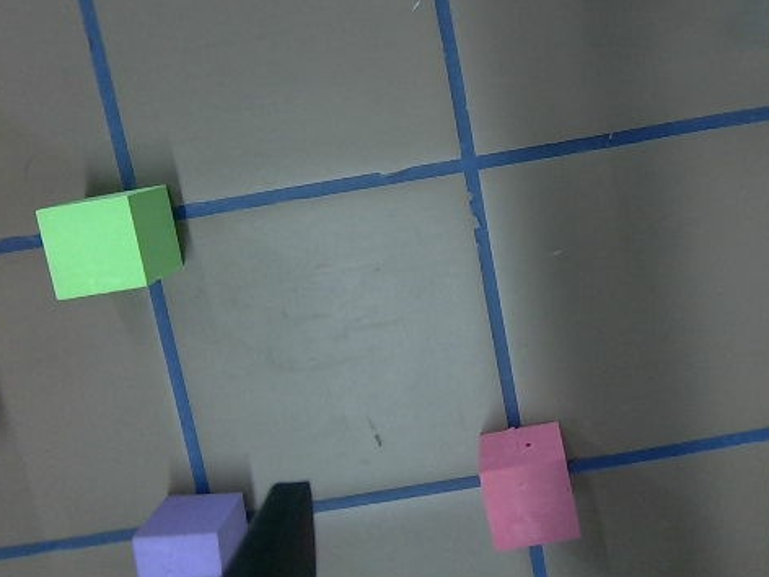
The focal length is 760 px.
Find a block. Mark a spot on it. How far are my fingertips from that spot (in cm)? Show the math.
Where the fingertips would meet: pixel (538, 494), depth ≈ 16.0 cm
Block: pixel (108, 243), depth ≈ 46.5 cm
Forward = object depth − fingertip depth = 46.5 − 16.0 = 30.5 cm
Right of the fingertips ≈ -24.1 cm
Down from the fingertips ≈ -4.5 cm
Total distance = √(forward² + right² + down²) = √(30.5² + (-24.1)² + (-4.5)²) = 39.1 cm
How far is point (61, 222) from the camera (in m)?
0.46
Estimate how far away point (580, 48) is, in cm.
50.9
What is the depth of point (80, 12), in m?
0.51
